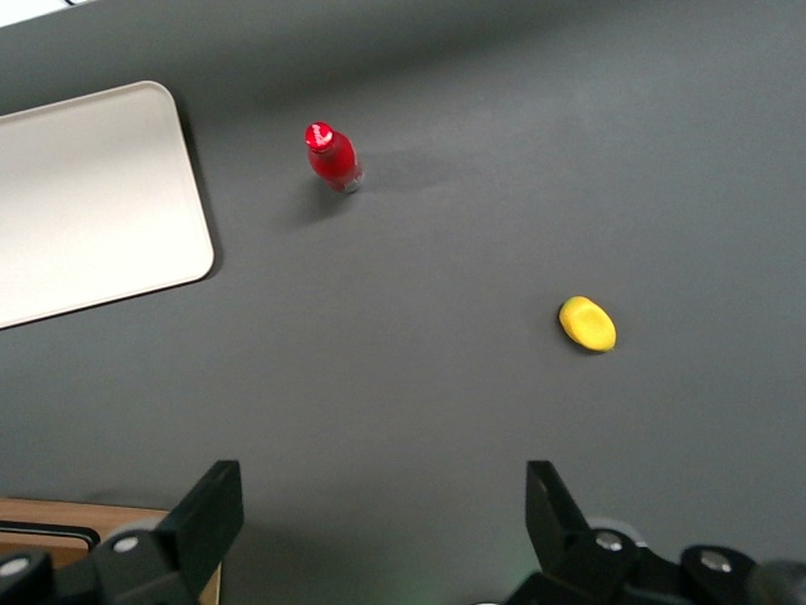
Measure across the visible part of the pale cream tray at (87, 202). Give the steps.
Physical size ≈ 27.6 cm
Edges: (61, 102), (110, 302)
Apparent size = √((110 - 61)² + (302 - 102)²) = 206 px
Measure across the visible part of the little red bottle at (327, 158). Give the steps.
Physical size ≈ 5.1 cm
Edges: (311, 164), (354, 149)
Apparent size = √((354 - 311)² + (164 - 149)²) = 46 px
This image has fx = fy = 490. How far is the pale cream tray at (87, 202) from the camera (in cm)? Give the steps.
Depth = focal length · physical size / apparent size = 490 · 27.6 / 206 = 65.7 cm
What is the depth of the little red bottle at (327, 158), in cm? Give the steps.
Depth = focal length · physical size / apparent size = 490 · 5.1 / 46 = 54.3 cm
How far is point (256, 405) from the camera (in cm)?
67.6
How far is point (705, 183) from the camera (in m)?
0.670
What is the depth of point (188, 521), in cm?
10.7
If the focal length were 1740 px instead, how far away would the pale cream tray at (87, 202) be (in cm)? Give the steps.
Depth = focal length · physical size / apparent size = 1740 · 27.6 / 206 = 233.1 cm
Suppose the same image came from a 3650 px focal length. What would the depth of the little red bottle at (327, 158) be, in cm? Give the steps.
Depth = focal length · physical size / apparent size = 3650 · 5.1 / 46 = 404.7 cm
